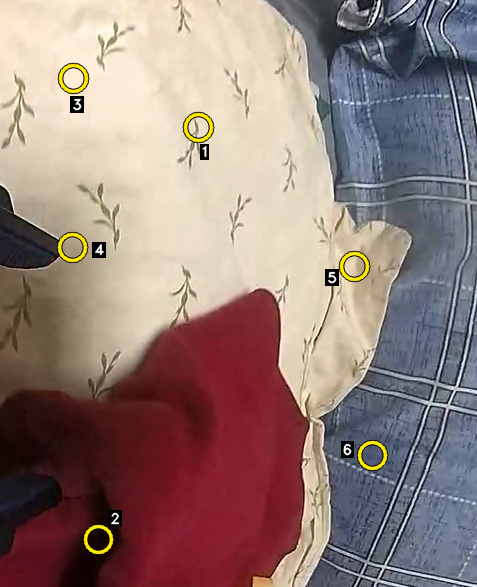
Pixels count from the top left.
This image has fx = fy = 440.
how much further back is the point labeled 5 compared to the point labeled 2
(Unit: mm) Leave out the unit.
175
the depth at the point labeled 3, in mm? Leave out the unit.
149
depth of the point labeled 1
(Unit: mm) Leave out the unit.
200
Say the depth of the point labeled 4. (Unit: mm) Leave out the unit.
159
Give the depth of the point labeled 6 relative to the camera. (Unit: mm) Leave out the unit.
322
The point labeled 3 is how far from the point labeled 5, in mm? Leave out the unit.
239
